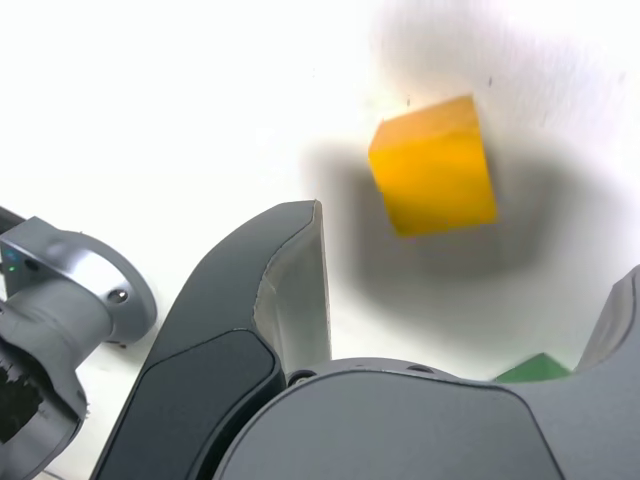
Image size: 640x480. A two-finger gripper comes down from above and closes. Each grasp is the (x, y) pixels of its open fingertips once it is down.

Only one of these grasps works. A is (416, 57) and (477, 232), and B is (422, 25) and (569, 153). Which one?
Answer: A

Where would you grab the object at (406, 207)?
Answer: [[367, 174], [512, 136]]

